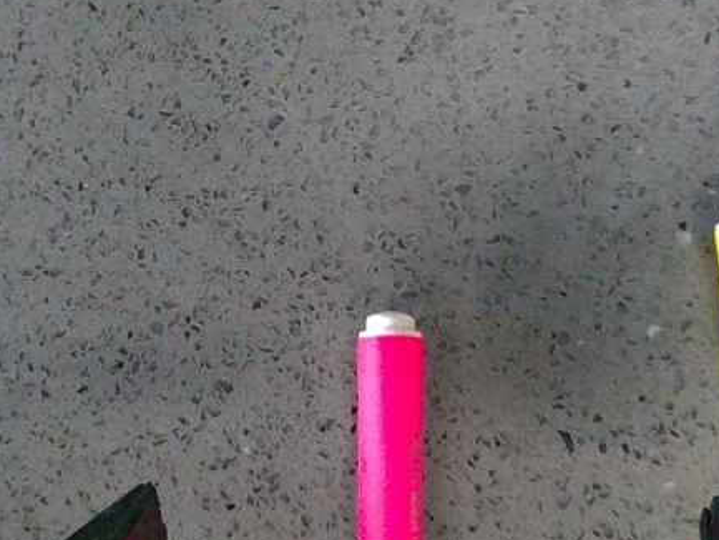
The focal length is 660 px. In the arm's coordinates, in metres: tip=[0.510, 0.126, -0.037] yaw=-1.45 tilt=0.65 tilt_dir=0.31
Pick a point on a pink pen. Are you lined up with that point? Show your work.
Pink pen: at (391, 349)
Spot straight below the gripper: (433, 483)
Offset right in the picture ≈ -0.009 m
Offset up in the picture ≈ 0.029 m
Picture right, in the arm's axes = (cos(yaw), sin(yaw)) = (cos(-1.45), sin(-1.45)) = (0.121, -0.993)
Picture up, in the arm's axes = (-sin(yaw), cos(yaw)) = (0.993, 0.121)
Move = offset right · picture right + offset up · picture up = -0.009 · (0.121, -0.993) + 0.029 · (0.993, 0.121) = (0.028, 0.012) m
Target = tip + move = (0.510, 0.126) + (0.028, 0.012) = (0.538, 0.138) m
Distance to move = √(0.028² + 0.012²) = 0.030 m
Lined up (within 0.02 m)? 0.030 ≥ 0.02, so no
